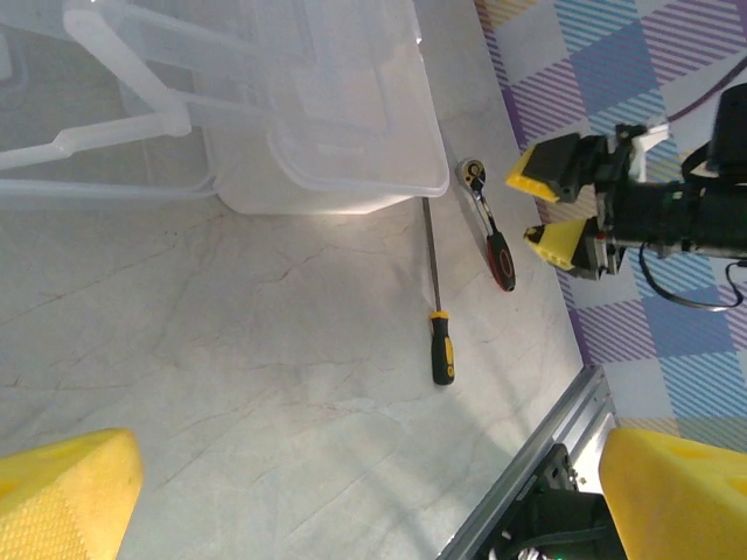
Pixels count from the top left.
1. In 3D, how far are the fingertips from the red-black handle located at column 498, row 253?
1. 92.2 centimeters
2. 42.0 centimeters
2
2. Current distance from fingertips to the orange-black screwdriver located at column 441, row 350?
1. 29.6 centimeters
2. 55.7 centimeters
1
